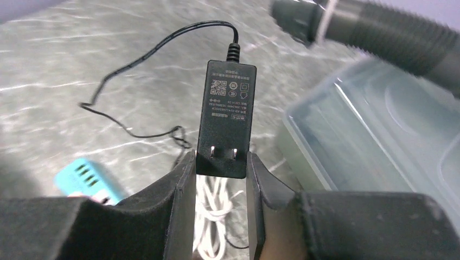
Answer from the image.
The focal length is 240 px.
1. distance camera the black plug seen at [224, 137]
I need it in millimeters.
148 millimeters.
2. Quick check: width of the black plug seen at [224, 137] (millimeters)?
32 millimeters.
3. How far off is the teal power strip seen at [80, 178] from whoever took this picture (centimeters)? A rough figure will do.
34 centimeters.
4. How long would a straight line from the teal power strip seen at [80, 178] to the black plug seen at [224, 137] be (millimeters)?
299 millimeters.
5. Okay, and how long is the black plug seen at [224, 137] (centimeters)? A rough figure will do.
9 centimeters.
